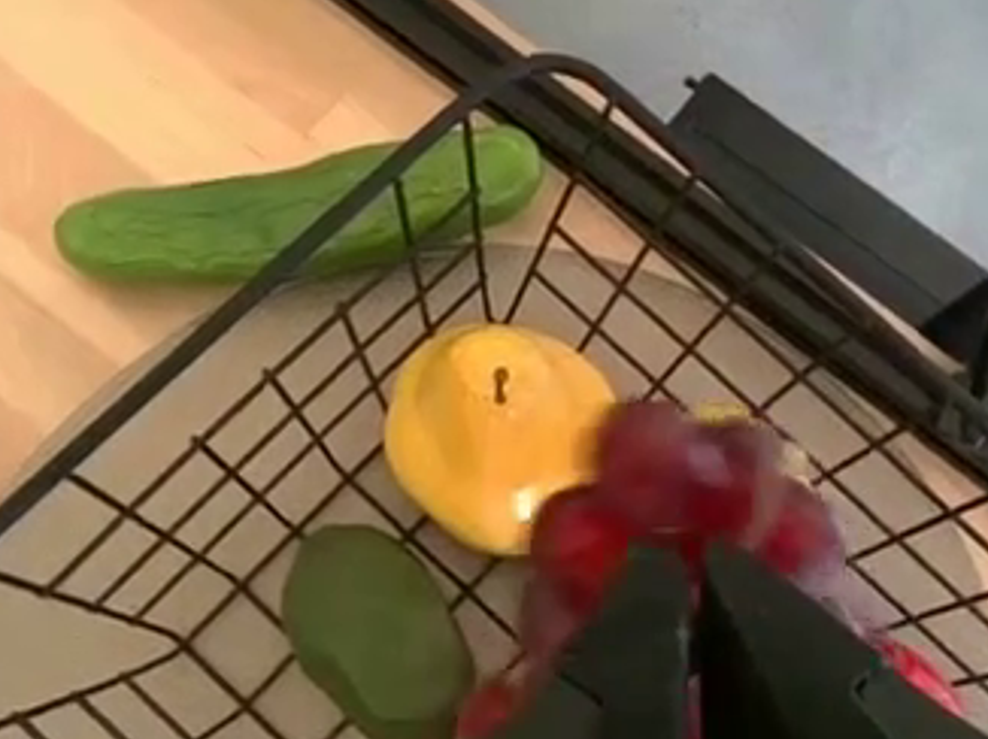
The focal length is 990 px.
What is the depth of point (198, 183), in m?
0.339
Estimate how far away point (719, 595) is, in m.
0.090
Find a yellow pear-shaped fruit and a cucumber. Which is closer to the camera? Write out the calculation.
Yellow pear-shaped fruit: at (501, 398), depth ≈ 27.9 cm
Cucumber: at (204, 228), depth ≈ 33.0 cm
Comparison: 27.9 < 33.0
Closer: yellow pear-shaped fruit
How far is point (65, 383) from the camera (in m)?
0.340
